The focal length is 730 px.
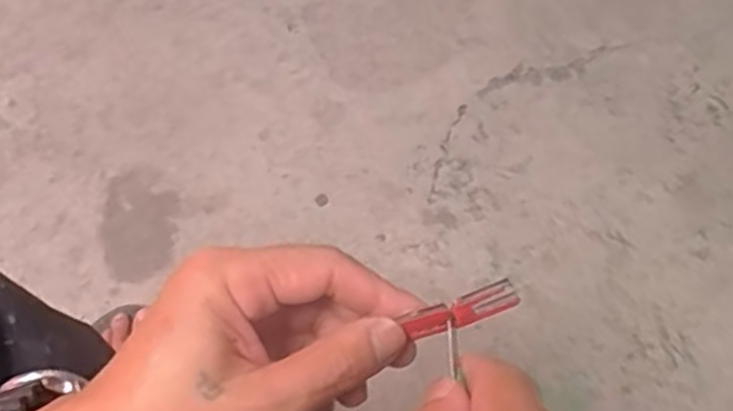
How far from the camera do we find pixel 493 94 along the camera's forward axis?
0.98 metres

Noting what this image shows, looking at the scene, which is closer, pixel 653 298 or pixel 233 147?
pixel 653 298

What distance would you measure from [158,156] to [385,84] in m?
0.32

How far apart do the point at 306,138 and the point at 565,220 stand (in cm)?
34.5

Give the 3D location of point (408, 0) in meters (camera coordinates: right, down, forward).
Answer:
(0.062, -0.301, 1.072)

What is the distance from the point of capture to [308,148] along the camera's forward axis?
95.9cm

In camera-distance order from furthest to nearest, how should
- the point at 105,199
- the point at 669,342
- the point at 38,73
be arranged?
the point at 38,73 > the point at 105,199 > the point at 669,342

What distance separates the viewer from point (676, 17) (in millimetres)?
1011

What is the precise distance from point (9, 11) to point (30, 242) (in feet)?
1.30

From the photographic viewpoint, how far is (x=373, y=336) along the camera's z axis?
277 mm

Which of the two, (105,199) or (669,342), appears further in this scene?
(105,199)

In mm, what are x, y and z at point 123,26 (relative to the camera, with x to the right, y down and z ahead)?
(-353, -260, 1064)

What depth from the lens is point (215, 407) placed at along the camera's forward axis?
0.822 feet

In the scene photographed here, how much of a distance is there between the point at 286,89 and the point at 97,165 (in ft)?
0.88

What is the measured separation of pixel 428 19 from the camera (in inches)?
41.40

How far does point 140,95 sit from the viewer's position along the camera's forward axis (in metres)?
1.00

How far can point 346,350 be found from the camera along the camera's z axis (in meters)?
0.27

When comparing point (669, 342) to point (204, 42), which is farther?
point (204, 42)

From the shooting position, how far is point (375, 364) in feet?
0.91

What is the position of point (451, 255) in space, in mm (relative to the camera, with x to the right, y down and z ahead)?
(101, 60, 869)

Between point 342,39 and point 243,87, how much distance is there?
0.15 m

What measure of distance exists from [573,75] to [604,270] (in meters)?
0.28

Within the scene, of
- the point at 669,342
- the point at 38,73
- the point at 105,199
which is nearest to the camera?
the point at 669,342
